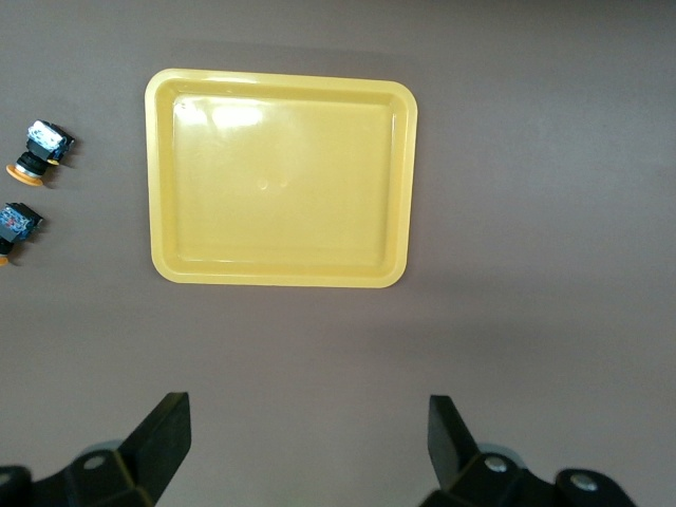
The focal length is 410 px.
Which is farther from the spot the photo was taken from, the point at [489, 491] or the point at [569, 139]? Answer in JSON.
=> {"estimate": "point at [569, 139]"}
Compute the depth of the point at [211, 191] in camera coordinates. Give it in centimetres. Answer in JSON.
=> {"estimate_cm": 54.0}
Find the distance between the point at [385, 373] and the point at [82, 348]. Give it in centimetres. Answer in JSON.
=> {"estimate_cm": 43.2}
If I'm looking through this camera, how far away is the point at [82, 348]? Give it in centimetres. Answer in JSON.
=> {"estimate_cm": 57.0}
How far back from the lens is the point at [385, 373]? Give it in centimetres. Answer in JSON.
=> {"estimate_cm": 60.3}
So how far away from us is the point at [168, 164] in this picture? Give it in centimetres. Answer in JSON.
=> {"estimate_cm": 52.1}
So how far away from us is the point at [255, 225] in this picture? Give it in centimetres. Answer in JSON.
=> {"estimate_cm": 55.2}
What distance separates the point at [569, 139] from the point at [211, 191]? Give it in centimetres. Answer in JSON.
=> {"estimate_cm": 49.0}
